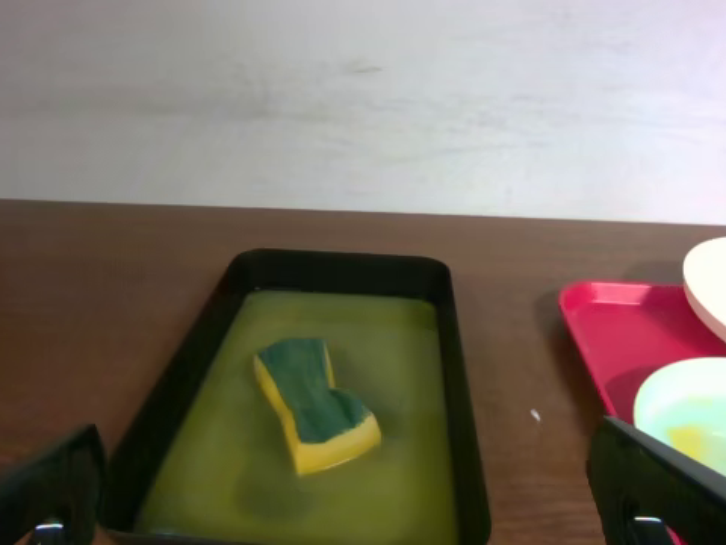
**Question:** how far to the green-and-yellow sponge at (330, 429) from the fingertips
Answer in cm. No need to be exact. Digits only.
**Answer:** 20

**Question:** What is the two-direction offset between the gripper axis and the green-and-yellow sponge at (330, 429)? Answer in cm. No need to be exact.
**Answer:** left by 1, down by 14

